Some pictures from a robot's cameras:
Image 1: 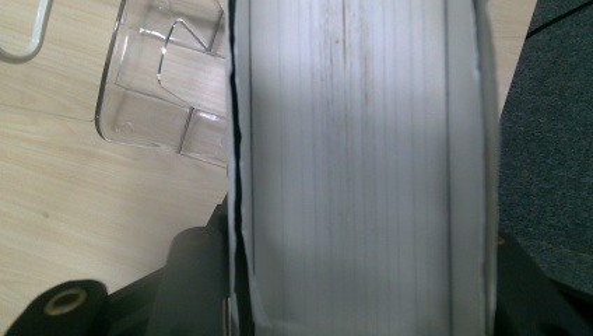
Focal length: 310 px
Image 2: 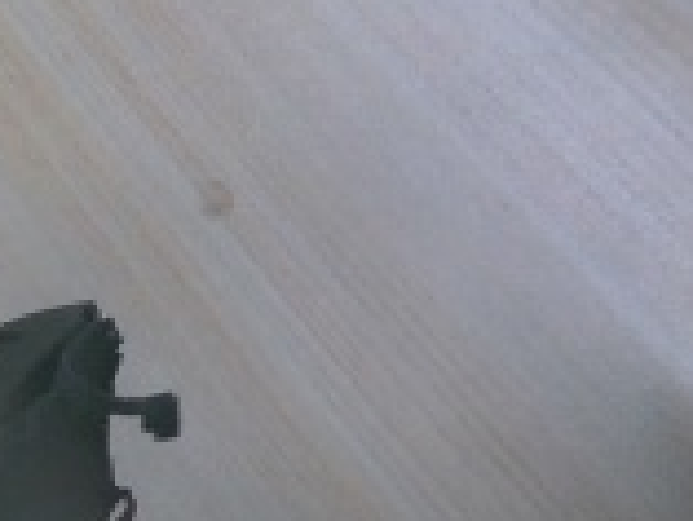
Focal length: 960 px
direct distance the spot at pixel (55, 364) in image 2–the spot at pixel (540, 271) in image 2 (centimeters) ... 8.3
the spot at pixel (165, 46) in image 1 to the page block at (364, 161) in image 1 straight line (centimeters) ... 29.5
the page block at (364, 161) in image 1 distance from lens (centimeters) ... 6.1
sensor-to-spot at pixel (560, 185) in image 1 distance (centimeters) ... 91.8
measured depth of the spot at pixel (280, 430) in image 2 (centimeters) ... 15.2
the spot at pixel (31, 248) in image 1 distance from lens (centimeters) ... 30.6
